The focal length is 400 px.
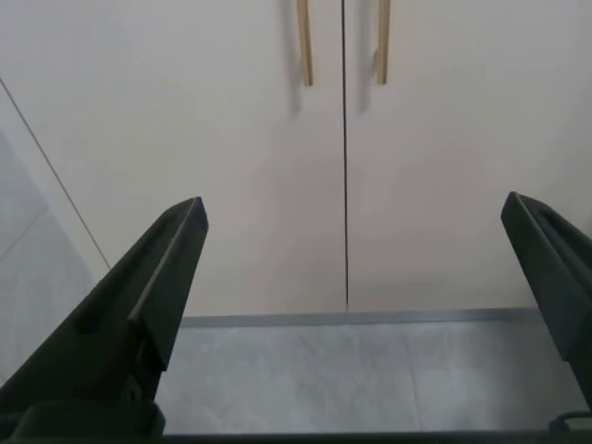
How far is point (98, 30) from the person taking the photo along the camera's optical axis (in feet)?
1.457

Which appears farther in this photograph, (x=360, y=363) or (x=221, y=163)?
(x=360, y=363)

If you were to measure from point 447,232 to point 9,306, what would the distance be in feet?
2.038

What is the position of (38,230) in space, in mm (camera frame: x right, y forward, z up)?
(-368, 601, -12)

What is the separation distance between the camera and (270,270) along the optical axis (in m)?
0.701

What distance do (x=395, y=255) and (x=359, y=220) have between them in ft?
0.339

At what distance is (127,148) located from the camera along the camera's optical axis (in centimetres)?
54.5

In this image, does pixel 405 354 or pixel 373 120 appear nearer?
pixel 373 120

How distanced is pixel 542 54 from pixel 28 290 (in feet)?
2.358

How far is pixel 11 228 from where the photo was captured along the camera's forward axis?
55.5cm

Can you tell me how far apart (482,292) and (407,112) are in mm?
409

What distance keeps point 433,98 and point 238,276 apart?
435mm

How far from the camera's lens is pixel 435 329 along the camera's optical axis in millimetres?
851

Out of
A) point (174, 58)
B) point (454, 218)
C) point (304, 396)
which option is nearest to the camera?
point (174, 58)

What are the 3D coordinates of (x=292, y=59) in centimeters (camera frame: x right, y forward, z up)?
(-0.3, 45.2, 18.1)

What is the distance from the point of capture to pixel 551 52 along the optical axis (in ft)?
1.396

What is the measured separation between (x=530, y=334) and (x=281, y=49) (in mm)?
763

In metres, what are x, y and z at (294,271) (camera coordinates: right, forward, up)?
(-0.003, 0.701, -0.087)

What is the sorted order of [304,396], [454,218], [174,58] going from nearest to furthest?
[174,58] < [454,218] < [304,396]

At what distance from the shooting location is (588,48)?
0.420 m

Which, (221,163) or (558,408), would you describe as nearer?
(221,163)

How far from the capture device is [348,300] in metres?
0.752

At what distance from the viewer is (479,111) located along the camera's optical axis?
478 mm
